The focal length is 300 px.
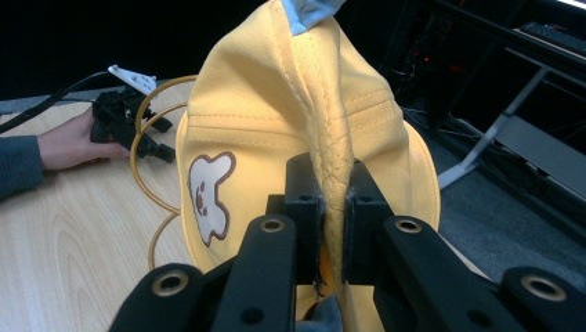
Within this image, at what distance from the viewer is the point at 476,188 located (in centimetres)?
157.7

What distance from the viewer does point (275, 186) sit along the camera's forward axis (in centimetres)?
12.4

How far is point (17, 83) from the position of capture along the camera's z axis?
120.1cm

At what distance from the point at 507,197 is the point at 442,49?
92.4 cm

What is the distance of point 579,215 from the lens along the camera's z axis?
1539 mm

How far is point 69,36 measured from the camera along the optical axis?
3.813 feet

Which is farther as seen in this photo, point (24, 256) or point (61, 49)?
point (61, 49)

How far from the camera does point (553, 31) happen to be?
1.086m

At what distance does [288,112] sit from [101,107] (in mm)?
402

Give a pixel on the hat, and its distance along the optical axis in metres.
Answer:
(325, 139), 0.092 metres

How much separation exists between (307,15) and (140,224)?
402 mm

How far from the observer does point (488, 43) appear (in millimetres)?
1336

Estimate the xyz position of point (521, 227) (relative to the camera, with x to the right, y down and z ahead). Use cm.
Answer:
(110.2, 29.8, 143.2)

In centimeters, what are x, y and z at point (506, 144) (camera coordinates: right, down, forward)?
(104.3, -10.3, 145.3)

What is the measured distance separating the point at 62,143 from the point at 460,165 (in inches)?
68.59

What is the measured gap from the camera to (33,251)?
0.360 m

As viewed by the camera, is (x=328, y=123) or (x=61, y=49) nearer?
(x=328, y=123)

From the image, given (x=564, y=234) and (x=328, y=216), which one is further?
(x=564, y=234)
